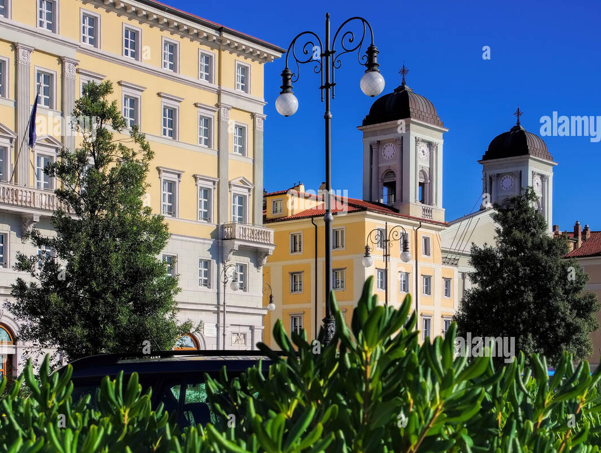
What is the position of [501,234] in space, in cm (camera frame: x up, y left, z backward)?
(-38, -927, -4209)

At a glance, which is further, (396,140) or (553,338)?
(396,140)

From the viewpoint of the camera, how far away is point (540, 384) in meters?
2.40

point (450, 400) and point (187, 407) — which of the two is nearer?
point (450, 400)

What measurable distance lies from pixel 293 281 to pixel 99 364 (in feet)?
191

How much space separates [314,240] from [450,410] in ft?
201

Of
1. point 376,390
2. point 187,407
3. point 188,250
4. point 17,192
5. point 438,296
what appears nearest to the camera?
point 376,390

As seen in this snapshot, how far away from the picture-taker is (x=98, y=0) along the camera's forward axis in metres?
43.1

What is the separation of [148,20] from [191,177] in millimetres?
8098

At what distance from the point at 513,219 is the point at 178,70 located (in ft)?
60.6

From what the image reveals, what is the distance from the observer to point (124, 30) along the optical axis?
44607mm

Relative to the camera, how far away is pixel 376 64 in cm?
1912

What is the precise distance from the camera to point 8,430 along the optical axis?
7.73 ft

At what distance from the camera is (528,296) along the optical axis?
40288mm

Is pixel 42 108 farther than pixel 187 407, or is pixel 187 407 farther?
pixel 42 108

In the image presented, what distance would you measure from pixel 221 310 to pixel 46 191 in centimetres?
1223

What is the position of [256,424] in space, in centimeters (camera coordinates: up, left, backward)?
(-36, 8, -167)

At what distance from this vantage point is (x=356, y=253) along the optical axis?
6163 cm

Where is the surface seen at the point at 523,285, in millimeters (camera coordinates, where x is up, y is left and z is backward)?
(-2633, -9998, -40853)

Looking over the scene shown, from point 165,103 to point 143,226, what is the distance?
2087cm

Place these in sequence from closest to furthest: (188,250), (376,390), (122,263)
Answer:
(376,390) → (122,263) → (188,250)

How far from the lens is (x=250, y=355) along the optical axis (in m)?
6.65

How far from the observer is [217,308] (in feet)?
152
